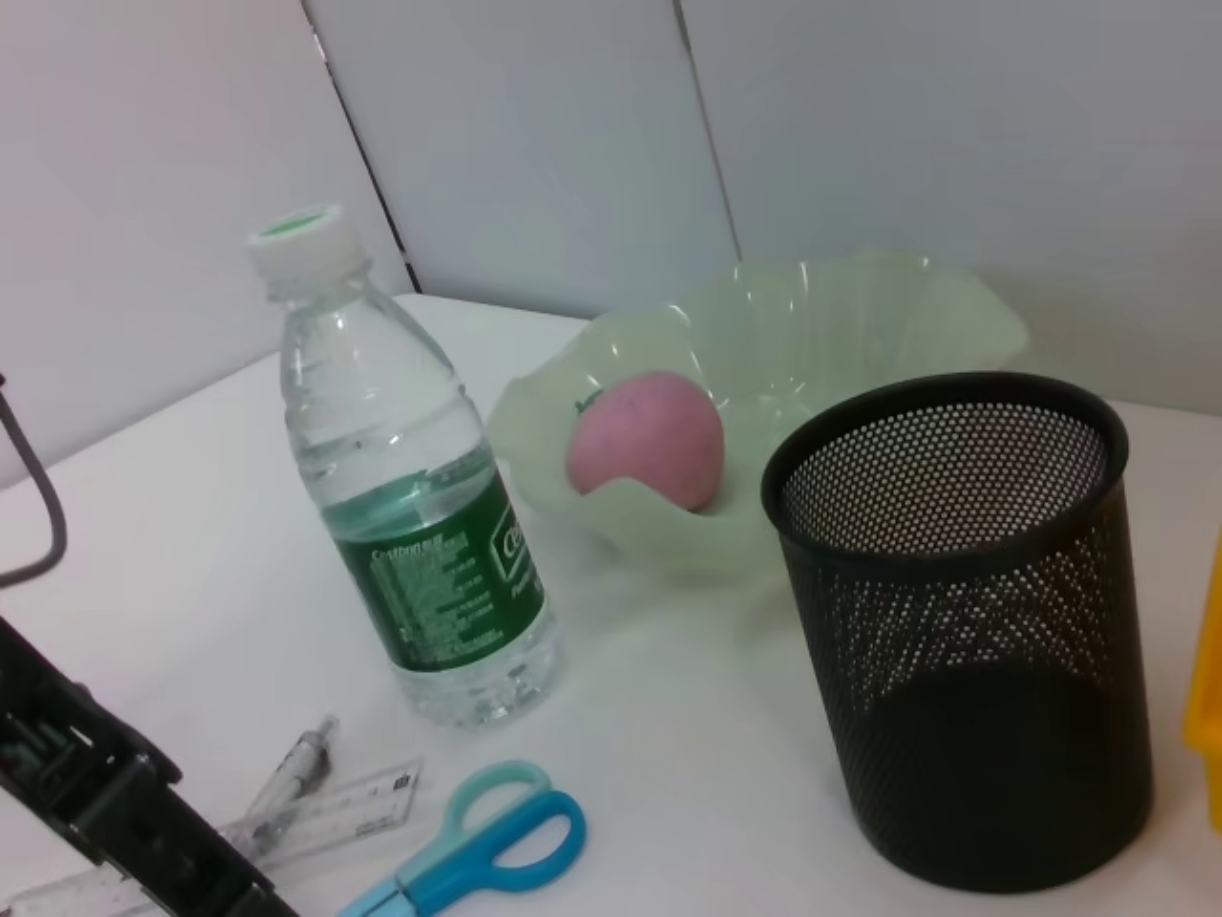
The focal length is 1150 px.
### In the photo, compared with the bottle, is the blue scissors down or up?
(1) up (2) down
(2)

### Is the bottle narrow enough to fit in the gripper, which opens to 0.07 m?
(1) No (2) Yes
(2)

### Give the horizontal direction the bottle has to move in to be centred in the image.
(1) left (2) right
(2)

